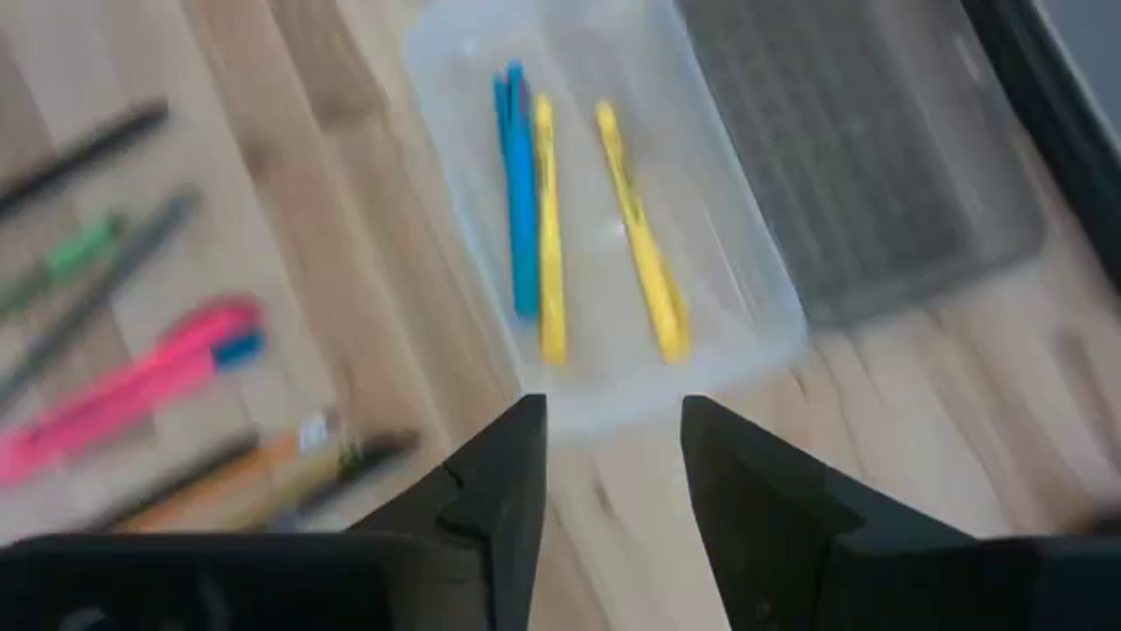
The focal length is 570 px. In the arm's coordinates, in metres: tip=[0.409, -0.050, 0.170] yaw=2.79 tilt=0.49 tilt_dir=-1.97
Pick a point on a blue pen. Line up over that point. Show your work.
Blue pen: at (512, 90)
Where the gripper would land: (575, 400)
Gap right in the image ≈ -0.034 m
Gap up in the image ≈ 0.159 m
Image right, in the arm's axes = (cos(yaw), sin(yaw)) = (cos(2.79), sin(2.79)) = (-0.939, 0.344)
Image up, in the arm's axes = (-sin(yaw), cos(yaw)) = (-0.344, -0.939)
Move = gap right · image right + gap up · image up = -0.034 · (-0.939, 0.344) + 0.159 · (-0.344, -0.939) = (-0.023, -0.161) m
Goal = tip + move = (0.409, -0.050) + (-0.023, -0.161) = (0.386, -0.211) m
Distance to move = √((-0.023)² + (-0.161)²) = 0.163 m
Lined up to begin with (within 0.02 m)? 0.163 ≥ 0.02, so no
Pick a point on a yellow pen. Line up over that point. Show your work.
Yellow pen: at (662, 298)
Where the gripper would land: (575, 400)
Gap right in the image ≈ 0.043 m
Gap up in the image ≈ 0.050 m
Image right, in the arm's axes = (cos(yaw), sin(yaw)) = (cos(2.79), sin(2.79)) = (-0.939, 0.344)
Image up, in the arm's axes = (-sin(yaw), cos(yaw)) = (-0.344, -0.939)
Move = gap right · image right + gap up · image up = 0.043 · (-0.939, 0.344) + 0.050 · (-0.344, -0.939) = (-0.058, -0.032) m
Goal = tip + move = (0.409, -0.050) + (-0.058, -0.032) = (0.351, -0.082) m
Distance to move = √((-0.058)² + (-0.032)²) = 0.066 m
Lined up to begin with (within 0.02 m)? 0.066 ≥ 0.02, so no
